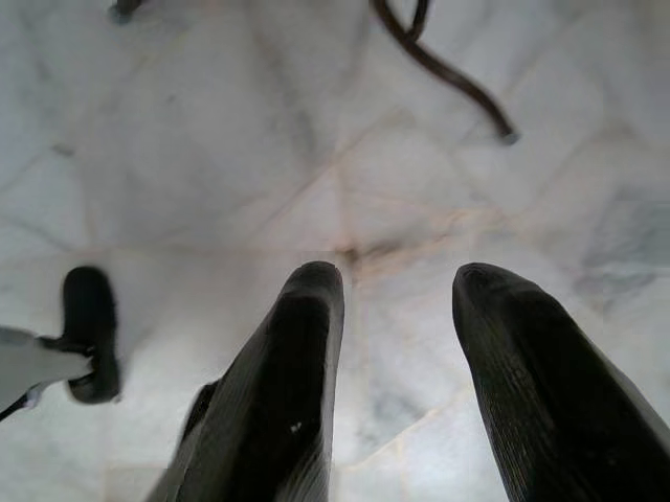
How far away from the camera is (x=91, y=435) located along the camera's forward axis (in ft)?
2.060

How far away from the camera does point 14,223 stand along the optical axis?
2.084 feet

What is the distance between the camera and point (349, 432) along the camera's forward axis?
639 mm

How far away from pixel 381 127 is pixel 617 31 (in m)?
0.572

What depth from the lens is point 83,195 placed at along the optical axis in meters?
0.640

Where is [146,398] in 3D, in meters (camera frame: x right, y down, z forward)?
(-0.282, 0.228, 0.631)

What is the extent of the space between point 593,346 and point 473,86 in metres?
0.592

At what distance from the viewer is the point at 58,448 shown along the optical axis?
62.6 centimetres

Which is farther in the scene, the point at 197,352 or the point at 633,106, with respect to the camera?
the point at 633,106

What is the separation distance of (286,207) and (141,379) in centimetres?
33.6

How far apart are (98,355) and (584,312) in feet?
2.407

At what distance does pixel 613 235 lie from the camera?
2.250ft

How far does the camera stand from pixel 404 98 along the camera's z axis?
0.667m

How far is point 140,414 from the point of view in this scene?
63.0cm

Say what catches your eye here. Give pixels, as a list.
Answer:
- floor [210,157]

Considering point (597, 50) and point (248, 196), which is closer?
point (248, 196)

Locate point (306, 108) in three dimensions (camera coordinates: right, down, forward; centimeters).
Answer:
(-4.5, -21.5, 66.1)
